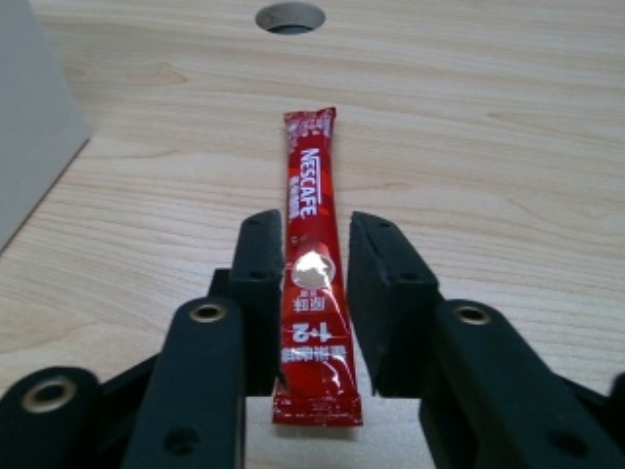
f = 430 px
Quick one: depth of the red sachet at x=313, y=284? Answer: 15.1 cm.
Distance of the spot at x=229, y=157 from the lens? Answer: 20.8 cm.
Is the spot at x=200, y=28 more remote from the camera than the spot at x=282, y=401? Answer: Yep.
